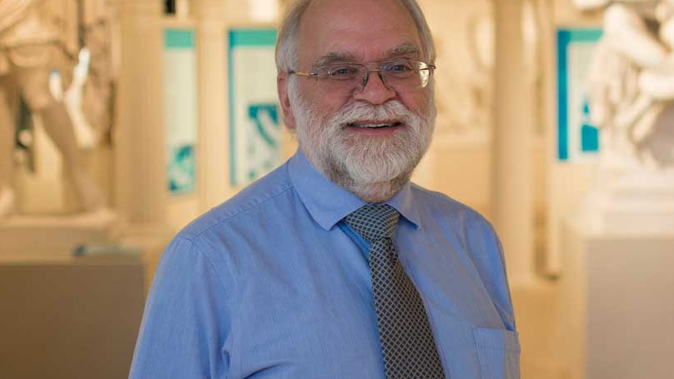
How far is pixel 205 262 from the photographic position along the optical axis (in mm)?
2182

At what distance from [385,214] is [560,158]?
31.4ft

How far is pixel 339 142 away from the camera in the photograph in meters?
2.32

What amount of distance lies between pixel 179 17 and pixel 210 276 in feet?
38.7

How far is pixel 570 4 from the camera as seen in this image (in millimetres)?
11864

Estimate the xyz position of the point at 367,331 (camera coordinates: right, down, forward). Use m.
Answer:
(0.06, 0.28, 2.26)

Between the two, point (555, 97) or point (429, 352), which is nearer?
point (429, 352)

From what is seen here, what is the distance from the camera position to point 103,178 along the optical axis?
11413mm

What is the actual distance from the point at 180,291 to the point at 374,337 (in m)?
0.40

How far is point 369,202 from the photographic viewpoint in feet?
7.80

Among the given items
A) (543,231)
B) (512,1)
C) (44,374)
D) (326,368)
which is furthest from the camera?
(543,231)

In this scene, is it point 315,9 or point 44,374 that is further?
point 44,374

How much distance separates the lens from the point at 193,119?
36.8ft

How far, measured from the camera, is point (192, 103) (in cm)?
1118

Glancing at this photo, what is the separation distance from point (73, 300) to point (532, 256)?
7008 millimetres

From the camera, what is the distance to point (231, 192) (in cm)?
1182

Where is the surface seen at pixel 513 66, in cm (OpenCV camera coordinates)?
(169, -118, 1101)

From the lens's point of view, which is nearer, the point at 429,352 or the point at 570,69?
the point at 429,352

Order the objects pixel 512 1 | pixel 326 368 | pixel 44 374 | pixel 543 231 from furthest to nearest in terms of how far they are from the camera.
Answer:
1. pixel 543 231
2. pixel 512 1
3. pixel 44 374
4. pixel 326 368

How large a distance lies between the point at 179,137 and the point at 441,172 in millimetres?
6618

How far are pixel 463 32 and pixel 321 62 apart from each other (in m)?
15.1

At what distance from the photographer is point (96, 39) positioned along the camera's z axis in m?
6.68

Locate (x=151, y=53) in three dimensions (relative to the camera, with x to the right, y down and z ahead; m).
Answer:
(-1.55, -1.14, 9.69)
